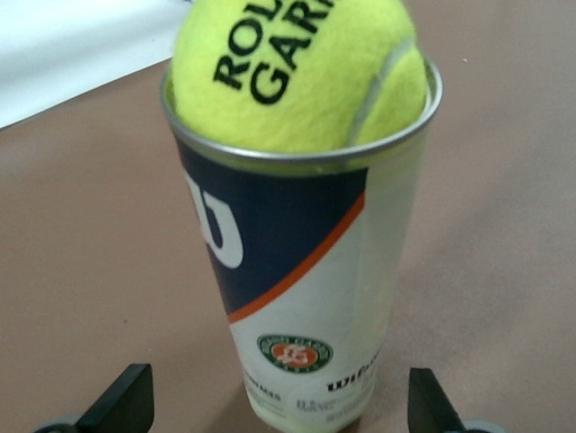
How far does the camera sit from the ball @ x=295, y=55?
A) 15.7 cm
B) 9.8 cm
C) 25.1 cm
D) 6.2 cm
B) 9.8 cm
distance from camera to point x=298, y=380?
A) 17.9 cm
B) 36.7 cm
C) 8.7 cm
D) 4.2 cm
A) 17.9 cm
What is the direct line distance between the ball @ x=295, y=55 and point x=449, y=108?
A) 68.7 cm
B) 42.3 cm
B) 42.3 cm
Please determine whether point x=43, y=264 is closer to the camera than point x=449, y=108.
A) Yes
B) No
A) Yes
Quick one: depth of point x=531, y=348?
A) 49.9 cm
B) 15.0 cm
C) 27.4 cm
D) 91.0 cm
C) 27.4 cm
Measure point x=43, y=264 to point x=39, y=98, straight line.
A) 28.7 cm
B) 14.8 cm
A) 28.7 cm
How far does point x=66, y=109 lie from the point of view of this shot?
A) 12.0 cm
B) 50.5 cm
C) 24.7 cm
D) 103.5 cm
B) 50.5 cm
